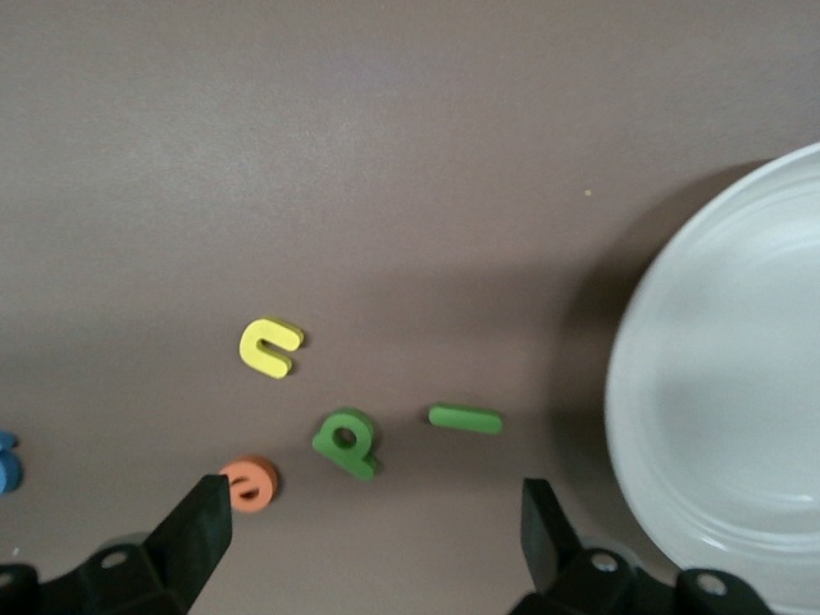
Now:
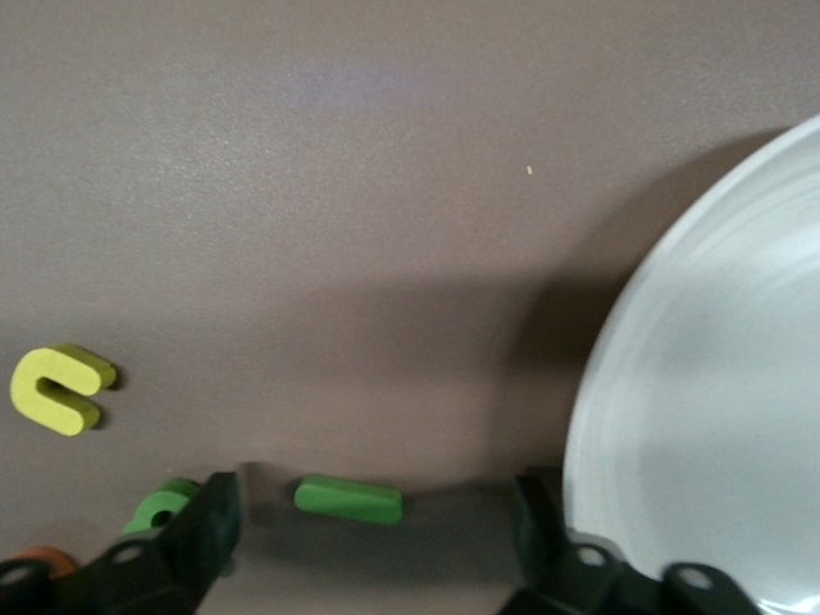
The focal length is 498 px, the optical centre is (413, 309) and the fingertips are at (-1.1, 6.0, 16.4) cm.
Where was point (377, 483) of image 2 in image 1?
[482, 406]
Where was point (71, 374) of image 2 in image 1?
[279, 336]
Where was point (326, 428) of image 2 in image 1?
[447, 369]
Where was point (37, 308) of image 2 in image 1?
[250, 291]
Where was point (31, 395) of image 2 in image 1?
[253, 351]
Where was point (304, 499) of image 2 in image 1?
[435, 417]
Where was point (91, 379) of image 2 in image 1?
[294, 340]
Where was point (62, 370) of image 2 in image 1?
[273, 334]
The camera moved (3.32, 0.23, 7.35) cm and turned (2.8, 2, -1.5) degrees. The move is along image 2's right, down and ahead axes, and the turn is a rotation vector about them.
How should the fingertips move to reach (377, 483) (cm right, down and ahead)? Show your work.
Match in image 1: (482, 406)
Lens distortion: small
Without the rotation = (482, 406) rotated by (-2.8, -2, 1.5) degrees = (462, 433)
Parallax in x = 462 - 377 = 85 px
Pixels from centre = 462 - 413 = 49 px
Depth = (focal length · move right - pixels from centre · move ahead) / parallax = (498 · 3.32 - 49 · 7.35) / 85 = (1653.36 - 360.15) / 85 = 1293.21 / 85 = 15.2 cm
Right of the camera = (x - centre x) · depth / focal length = (377 - 413) · 15.2 / 498 = -1.1 cm
Down from the camera = (y - centre y) · depth / focal length = (483 - 309) · 15.2 / 498 = 5.3 cm
From the fingertips = (right, down, depth) - fingertips = (-1.1, 5.3, 15.2) - (-1.1, 6.0, 16.4) = (0.0, -0.7, -1.2) cm
If I closed now, would that point be between the fingertips? yes
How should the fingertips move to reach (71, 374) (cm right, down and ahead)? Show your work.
Match in image 1: (279, 336)
Lens distortion: small
Without the rotation = (279, 336) rotated by (-2.8, -2, 1.5) degrees = (259, 357)
Parallax in x = 259 - 71 = 188 px
Pixels from centre = 259 - 413 = -154 px
Depth = (focal length · move right - pixels from centre · move ahead) / parallax = (498 · 3.32 - (-154) · 7.35) / 188 = (1653.36 - (-1131.9)) / 188 = 2785.26 / 188 = 14.8 cm
Right of the camera ≈ -10.3 cm
Down from the camera ≈ 2.0 cm
From the fingertips = (right, down, depth) - fingertips = (-10.3, 2.0, 14.8) - (-1.1, 6.0, 16.4) = (-9.2, -4.0, -1.6) cm
If I closed now, would that point be between the fingertips? no
